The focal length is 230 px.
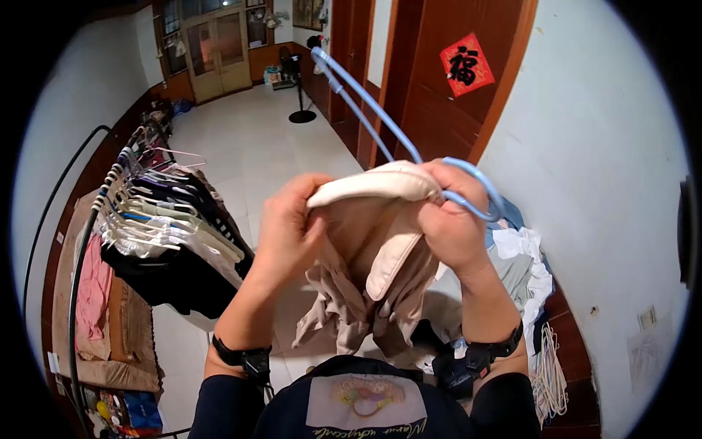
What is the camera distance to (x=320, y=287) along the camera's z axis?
0.377 meters

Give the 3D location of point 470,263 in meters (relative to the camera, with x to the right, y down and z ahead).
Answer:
(0.107, 0.028, 0.183)

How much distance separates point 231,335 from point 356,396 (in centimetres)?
18.1

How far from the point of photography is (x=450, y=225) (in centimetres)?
17.6

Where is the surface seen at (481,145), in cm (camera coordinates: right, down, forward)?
(59.9, -40.9, 87.1)

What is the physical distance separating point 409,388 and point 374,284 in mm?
165

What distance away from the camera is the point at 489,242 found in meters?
0.723

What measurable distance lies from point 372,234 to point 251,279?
0.537ft

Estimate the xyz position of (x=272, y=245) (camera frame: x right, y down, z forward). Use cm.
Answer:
(-7.5, 1.1, 20.0)

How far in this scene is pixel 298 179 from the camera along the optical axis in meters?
0.208

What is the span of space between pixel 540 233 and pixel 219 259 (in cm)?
114.9

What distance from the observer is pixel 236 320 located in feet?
0.755

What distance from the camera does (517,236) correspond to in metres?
0.712

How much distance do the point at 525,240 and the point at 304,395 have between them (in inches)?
35.05

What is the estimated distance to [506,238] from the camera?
0.715 m

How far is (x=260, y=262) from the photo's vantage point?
0.210 metres

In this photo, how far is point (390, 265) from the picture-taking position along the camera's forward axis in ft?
0.729

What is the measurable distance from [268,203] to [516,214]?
924mm
